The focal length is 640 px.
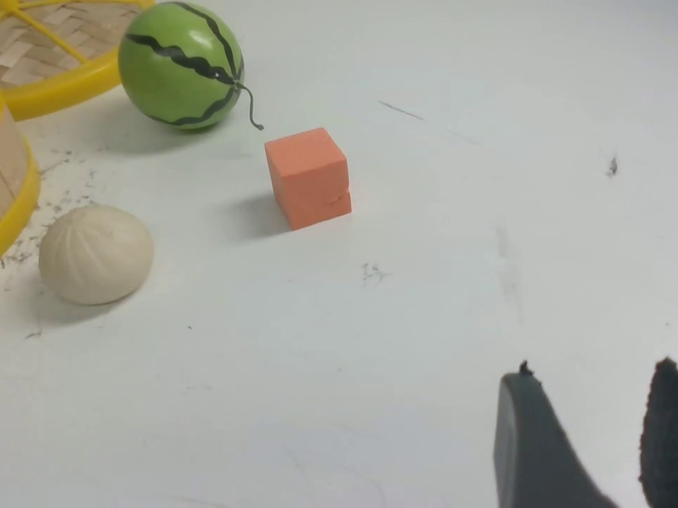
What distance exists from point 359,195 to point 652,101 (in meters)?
0.20

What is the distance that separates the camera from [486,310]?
0.29 metres

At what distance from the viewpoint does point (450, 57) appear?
479 mm

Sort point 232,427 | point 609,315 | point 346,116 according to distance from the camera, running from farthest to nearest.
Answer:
point 346,116, point 609,315, point 232,427

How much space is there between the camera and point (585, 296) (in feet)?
0.96

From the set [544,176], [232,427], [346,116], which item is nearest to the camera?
[232,427]

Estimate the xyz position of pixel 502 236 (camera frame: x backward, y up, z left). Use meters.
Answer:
(-0.327, 0.009, -0.083)

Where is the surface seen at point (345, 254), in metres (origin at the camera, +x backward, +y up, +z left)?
(-0.328, 0.000, -0.003)

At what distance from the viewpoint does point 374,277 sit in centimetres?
31.3

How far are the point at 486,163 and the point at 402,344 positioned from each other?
14.5 cm

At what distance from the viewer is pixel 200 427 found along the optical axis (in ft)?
0.85

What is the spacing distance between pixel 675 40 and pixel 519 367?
0.33 meters

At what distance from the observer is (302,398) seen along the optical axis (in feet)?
0.87

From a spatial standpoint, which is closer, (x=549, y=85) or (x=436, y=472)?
(x=436, y=472)

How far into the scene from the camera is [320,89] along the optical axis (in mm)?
460

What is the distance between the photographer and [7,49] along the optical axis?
0.48 m

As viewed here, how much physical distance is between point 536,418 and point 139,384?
0.22 metres

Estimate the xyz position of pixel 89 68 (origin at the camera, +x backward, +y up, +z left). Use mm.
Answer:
(-471, 135, 181)

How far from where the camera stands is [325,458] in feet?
0.80

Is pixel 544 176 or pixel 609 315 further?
pixel 544 176

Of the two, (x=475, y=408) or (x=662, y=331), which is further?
(x=662, y=331)

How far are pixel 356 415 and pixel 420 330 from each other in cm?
5.2

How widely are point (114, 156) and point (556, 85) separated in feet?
0.97
